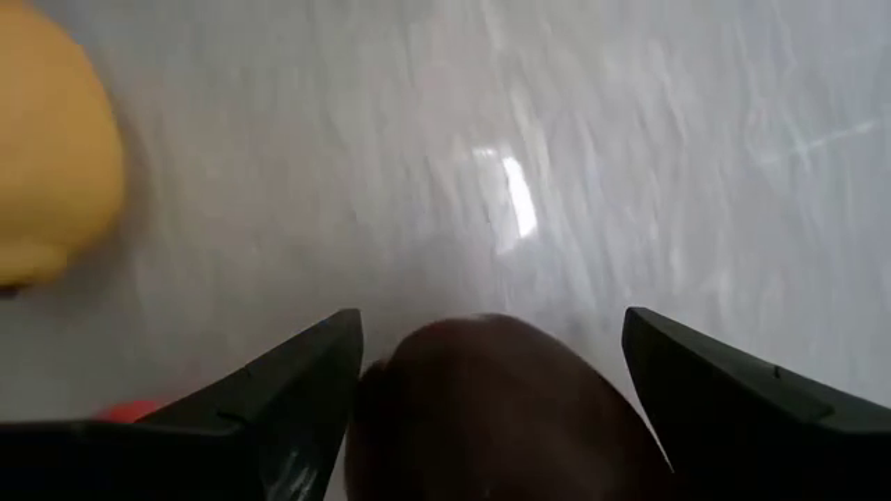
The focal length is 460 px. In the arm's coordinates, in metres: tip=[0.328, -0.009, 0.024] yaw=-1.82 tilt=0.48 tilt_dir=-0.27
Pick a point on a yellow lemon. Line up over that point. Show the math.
Yellow lemon: pixel (60, 139)
Where the gripper would land: (495, 332)
Error right in the image ≈ -0.095 m
Error up in the image ≈ 0.042 m
Image right, in the arm's axes = (cos(yaw), sin(yaw)) = (cos(-1.82), sin(-1.82)) = (-0.247, -0.969)
Image up, in the arm's axes = (-sin(yaw), cos(yaw)) = (0.969, -0.247)
Move = error right · image right + error up · image up = -0.095 · (-0.247, -0.969) + 0.042 · (0.969, -0.247) = (0.064, 0.082) m
Goal = tip + move = (0.328, -0.009) + (0.064, 0.082) = (0.392, 0.073) m
Length of the move = √(0.064² + 0.082²) = 0.104 m
Lined up before the move (within 0.02 m)? 0.104 ≥ 0.02, so no
